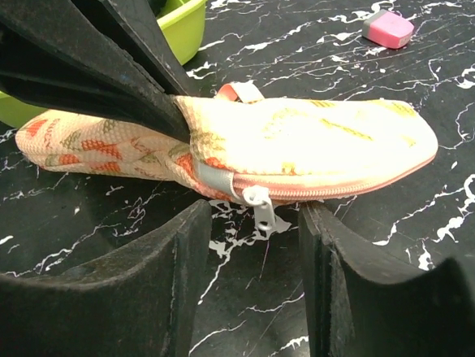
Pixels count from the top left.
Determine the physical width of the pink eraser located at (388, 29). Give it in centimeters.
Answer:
5.6 centimeters
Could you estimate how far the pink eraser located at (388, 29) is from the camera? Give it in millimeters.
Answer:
419 millimeters
